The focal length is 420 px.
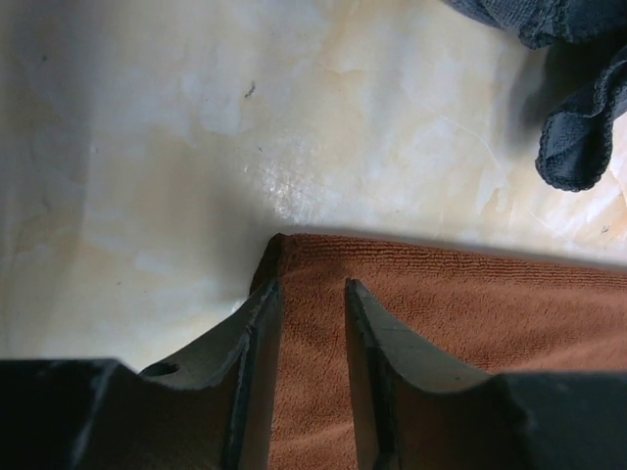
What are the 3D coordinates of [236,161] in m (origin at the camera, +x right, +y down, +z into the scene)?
(-0.024, -0.023, 0.133)

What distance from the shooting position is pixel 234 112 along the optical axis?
128 mm

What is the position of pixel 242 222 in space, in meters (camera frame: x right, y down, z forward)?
(-0.024, -0.004, 0.141)

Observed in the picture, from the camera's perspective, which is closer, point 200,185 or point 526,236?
point 200,185

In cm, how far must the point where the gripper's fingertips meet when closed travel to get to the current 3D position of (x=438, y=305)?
7.0

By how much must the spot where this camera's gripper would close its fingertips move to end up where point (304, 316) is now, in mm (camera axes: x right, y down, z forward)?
(-3, 12, 12)

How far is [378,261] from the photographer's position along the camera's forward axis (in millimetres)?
167

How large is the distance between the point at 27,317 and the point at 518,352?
0.714ft

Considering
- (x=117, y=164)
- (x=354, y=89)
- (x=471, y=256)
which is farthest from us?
(x=471, y=256)

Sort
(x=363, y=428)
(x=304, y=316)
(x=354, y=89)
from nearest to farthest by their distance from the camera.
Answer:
(x=363, y=428)
(x=354, y=89)
(x=304, y=316)

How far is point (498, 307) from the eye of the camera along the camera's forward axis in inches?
8.08

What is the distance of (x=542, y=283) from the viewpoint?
0.213m

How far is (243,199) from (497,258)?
0.405 ft

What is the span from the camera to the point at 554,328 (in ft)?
0.744

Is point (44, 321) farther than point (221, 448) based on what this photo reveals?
Yes

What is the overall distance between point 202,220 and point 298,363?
7.1cm

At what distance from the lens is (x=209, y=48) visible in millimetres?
119

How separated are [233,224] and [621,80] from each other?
13.0cm

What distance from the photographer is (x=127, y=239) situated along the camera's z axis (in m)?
0.128

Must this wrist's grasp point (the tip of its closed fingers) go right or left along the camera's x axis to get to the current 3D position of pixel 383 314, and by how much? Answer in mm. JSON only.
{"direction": "right", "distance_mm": 19}

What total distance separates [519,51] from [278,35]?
9.8 centimetres

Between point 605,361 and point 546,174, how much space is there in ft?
0.558

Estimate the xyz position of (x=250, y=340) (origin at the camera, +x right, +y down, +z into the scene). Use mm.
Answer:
(-14, 23, 91)

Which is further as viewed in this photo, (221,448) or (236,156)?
(236,156)

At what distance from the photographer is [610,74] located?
0.433 feet

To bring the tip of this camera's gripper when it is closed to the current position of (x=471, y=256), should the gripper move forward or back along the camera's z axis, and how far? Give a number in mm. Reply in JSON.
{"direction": "forward", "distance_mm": 38}

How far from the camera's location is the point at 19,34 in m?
0.101
